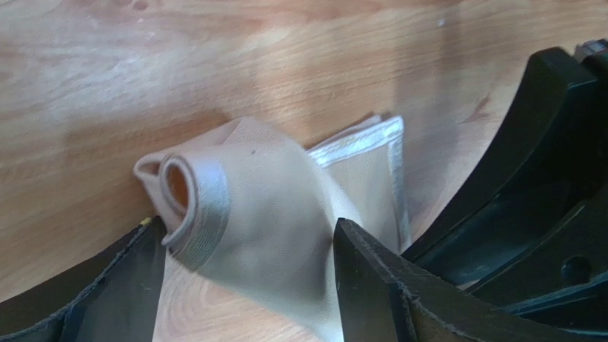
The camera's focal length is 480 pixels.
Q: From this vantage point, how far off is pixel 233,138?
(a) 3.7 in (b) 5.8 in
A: b
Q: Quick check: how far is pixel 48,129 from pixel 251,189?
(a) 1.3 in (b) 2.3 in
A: b
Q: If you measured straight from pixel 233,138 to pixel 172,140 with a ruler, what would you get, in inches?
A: 0.8 in.
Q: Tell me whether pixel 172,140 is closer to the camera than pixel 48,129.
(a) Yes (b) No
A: b
